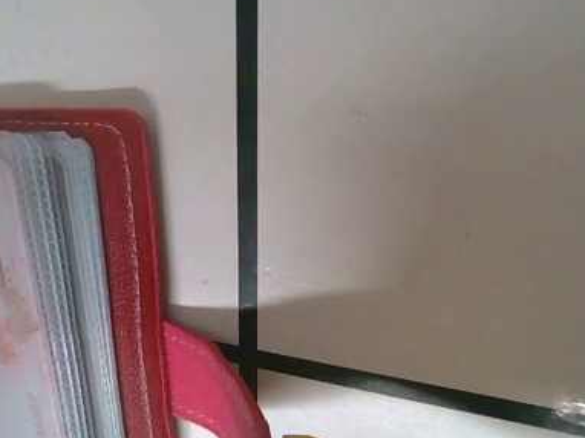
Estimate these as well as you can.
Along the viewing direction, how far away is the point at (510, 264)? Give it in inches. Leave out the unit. 3.8
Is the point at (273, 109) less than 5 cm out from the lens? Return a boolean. false
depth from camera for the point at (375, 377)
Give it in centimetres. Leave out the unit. 10.9
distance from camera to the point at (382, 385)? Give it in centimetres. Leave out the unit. 10.9
